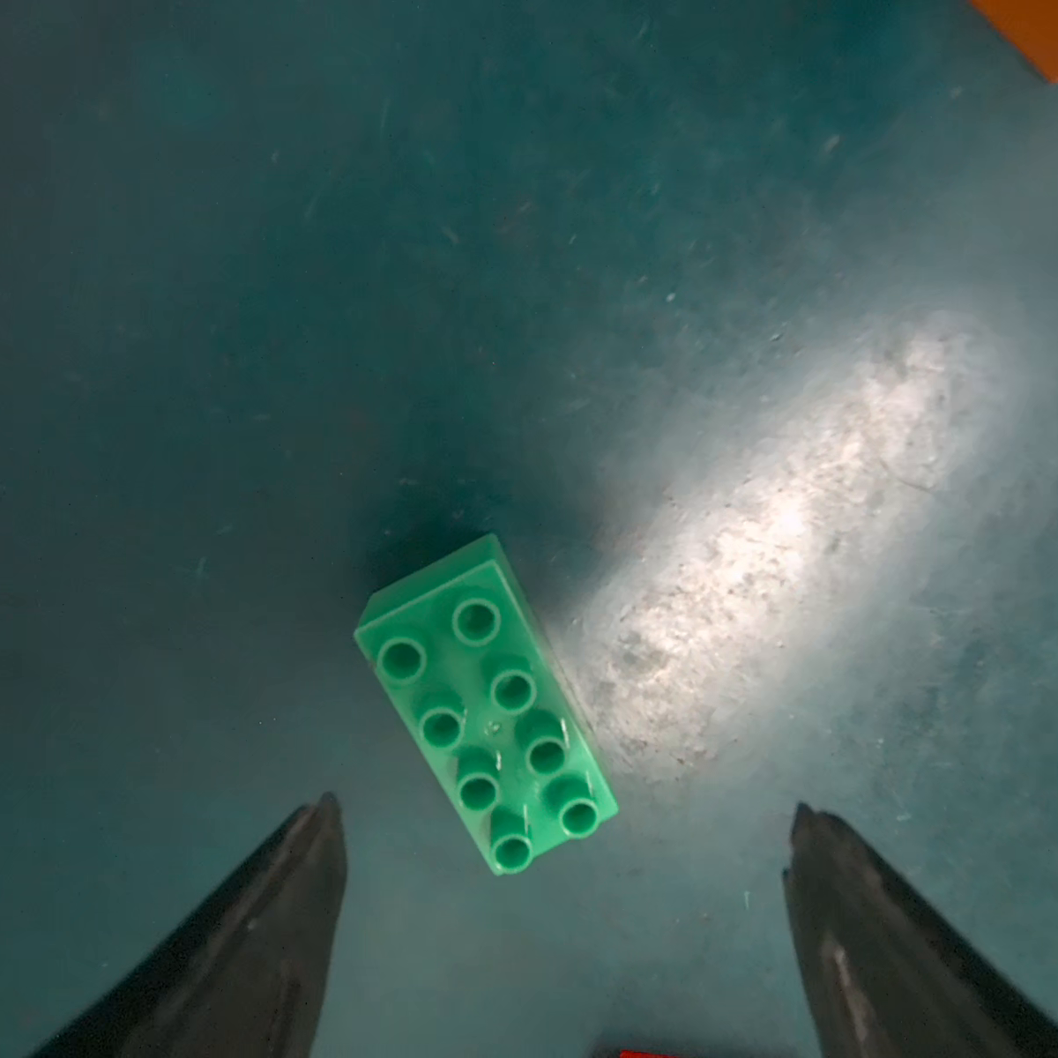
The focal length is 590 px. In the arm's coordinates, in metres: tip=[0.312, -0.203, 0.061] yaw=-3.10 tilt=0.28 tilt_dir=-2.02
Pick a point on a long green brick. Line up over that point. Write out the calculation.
Long green brick: at (488, 705)
Going straight down, the gripper lands at: (552, 748)
Offset right in the picture: about -0.013 m
Offset up in the picture: about 0.008 m
Picture right, in the arm's axes = (cos(yaw), sin(yaw)) = (cos(-3.10), sin(-3.10)) = (-0.999, -0.042)
Picture up, in the arm's axes = (-sin(yaw), cos(yaw)) = (0.042, -0.999)
Move = offset right * picture right + offset up * picture up = -0.013 * (-0.999, -0.042) + 0.008 * (0.042, -0.999) = (0.013, -0.007) m
Goal = tip + move = (0.312, -0.203) + (0.013, -0.007) = (0.325, -0.210) m
Length of the move = sqrt(0.013^2 + (-0.007)^2) = 0.015 m
Already lined up (within 0.02 m)? 0.015 < 0.02, so yes
